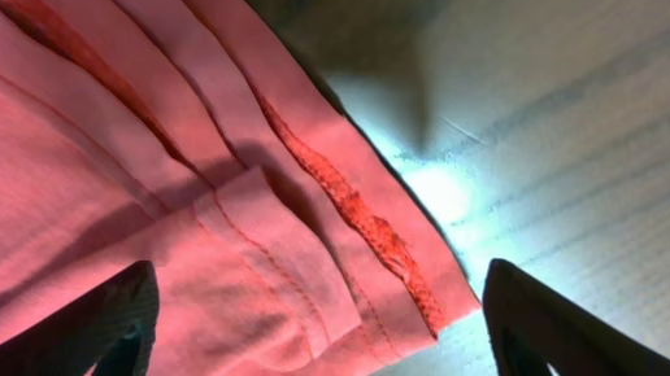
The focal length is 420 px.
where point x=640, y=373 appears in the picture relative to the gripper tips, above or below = Below
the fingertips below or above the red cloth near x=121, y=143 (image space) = Below
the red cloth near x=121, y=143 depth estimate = 10.9 cm
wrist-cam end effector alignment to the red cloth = Left by 5.1 cm and up by 2.5 cm
